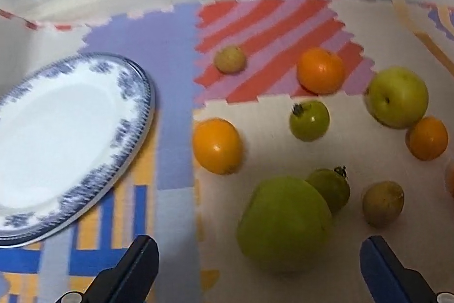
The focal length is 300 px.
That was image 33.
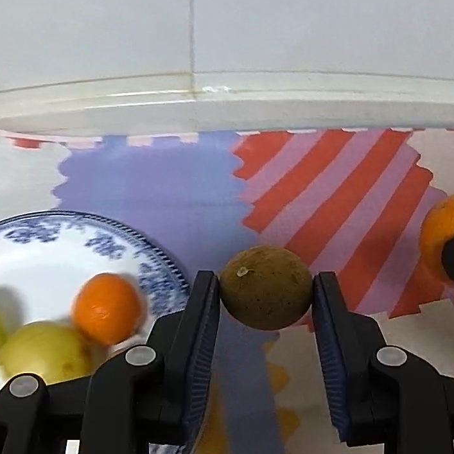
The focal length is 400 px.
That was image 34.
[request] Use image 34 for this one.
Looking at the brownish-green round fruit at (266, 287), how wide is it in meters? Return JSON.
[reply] {"answer_m": 0.029}
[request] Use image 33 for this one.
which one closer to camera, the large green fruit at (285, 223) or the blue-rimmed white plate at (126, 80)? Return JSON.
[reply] {"answer": "large green fruit"}
